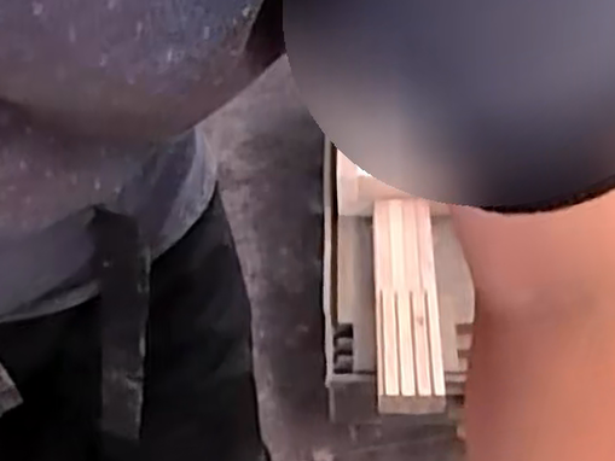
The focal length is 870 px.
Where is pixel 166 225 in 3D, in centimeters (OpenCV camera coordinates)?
(-9.3, -0.4, 56.8)

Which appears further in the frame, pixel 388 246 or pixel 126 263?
pixel 388 246

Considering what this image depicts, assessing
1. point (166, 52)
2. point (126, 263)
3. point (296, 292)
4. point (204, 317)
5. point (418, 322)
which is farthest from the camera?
point (296, 292)

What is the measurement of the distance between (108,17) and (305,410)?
117.0 centimetres

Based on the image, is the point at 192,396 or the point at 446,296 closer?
the point at 192,396

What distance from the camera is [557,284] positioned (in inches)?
10.97

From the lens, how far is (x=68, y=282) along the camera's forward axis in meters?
0.569

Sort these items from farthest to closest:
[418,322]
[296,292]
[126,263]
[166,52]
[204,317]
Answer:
[296,292], [418,322], [204,317], [126,263], [166,52]

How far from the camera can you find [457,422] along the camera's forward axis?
134.0cm

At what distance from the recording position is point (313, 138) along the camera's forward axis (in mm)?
1635

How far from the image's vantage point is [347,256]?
1378mm

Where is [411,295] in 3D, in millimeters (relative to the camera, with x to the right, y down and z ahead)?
(150, 94, 1256)

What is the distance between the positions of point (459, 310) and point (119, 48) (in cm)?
111.2

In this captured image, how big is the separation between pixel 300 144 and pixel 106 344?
3.542 ft

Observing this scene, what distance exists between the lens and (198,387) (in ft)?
2.184

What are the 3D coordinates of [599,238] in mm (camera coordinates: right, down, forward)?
(92, 2, 273)

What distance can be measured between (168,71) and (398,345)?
3.153 feet

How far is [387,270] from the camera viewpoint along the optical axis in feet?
4.257

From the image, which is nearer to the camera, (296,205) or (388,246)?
(388,246)

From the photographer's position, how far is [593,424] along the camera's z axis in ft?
0.877

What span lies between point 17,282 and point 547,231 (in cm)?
36.1

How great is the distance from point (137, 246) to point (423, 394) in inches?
28.69

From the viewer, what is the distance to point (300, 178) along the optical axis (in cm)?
160.7
